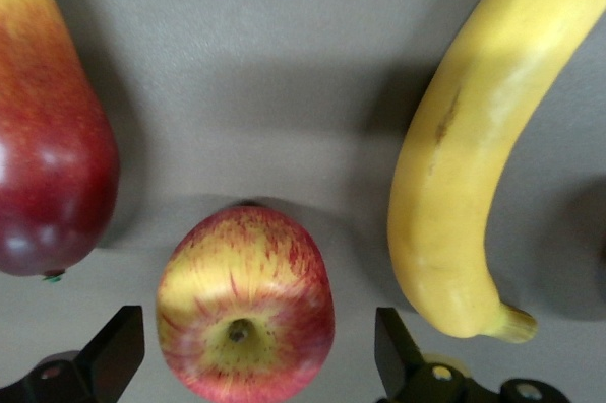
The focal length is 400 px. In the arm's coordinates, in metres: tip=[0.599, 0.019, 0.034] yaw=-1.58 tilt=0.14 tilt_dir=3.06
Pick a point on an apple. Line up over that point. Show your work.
Apple: pixel (244, 308)
Spot straight below the gripper: (259, 328)
Error right in the image ≈ -0.002 m
Error up in the image ≈ 0.025 m
Image right, in the arm's axes = (cos(yaw), sin(yaw)) = (cos(-1.58), sin(-1.58)) = (-0.009, -1.000)
Image up, in the arm's axes = (-sin(yaw), cos(yaw)) = (1.000, -0.009)
Move = error right * image right + error up * image up = -0.002 * (-0.009, -1.000) + 0.025 * (1.000, -0.009) = (0.025, 0.002) m
Goal = tip + move = (0.599, 0.019) + (0.025, 0.002) = (0.624, 0.021) m
Length of the move = sqrt(0.025^2 + 0.002^2) = 0.025 m
Lined up before moving (within 0.02 m)? 0.025 >= 0.02, so no
